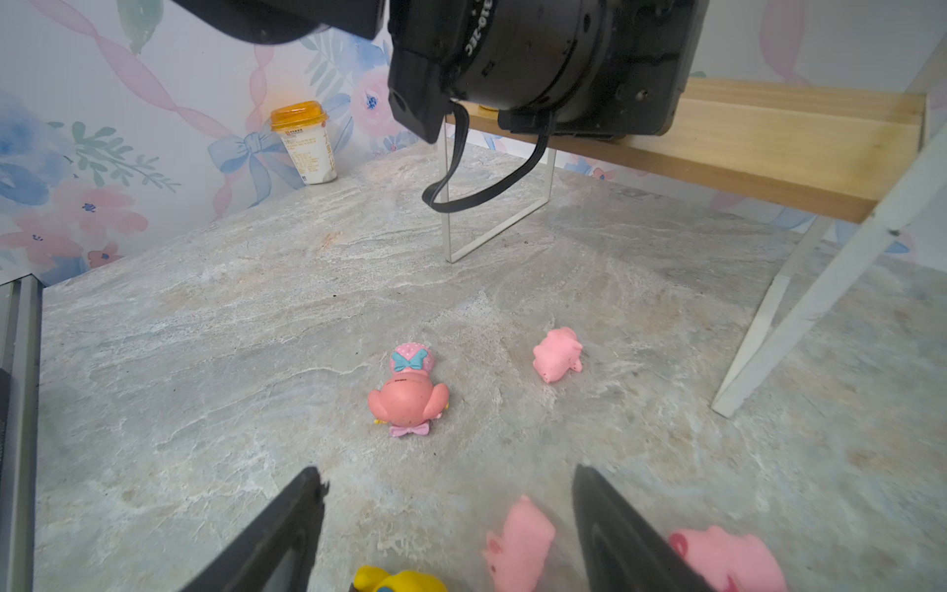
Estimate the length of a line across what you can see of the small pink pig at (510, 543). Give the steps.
Actual size ≈ 3.2 cm
Edge pixels: (486, 535), (546, 555)
Apparent size = √((546 − 486)² + (555 − 535)²) = 63 px
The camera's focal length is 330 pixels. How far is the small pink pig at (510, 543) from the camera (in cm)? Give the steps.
Distance from the camera = focal length × actual size / apparent size = 330 × 3.2 / 63 = 16.8 cm
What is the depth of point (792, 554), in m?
0.186
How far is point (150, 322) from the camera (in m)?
0.363
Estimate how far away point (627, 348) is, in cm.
29.6
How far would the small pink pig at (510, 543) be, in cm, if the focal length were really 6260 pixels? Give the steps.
Distance from the camera = focal length × actual size / apparent size = 6260 × 3.2 / 63 = 318.0 cm
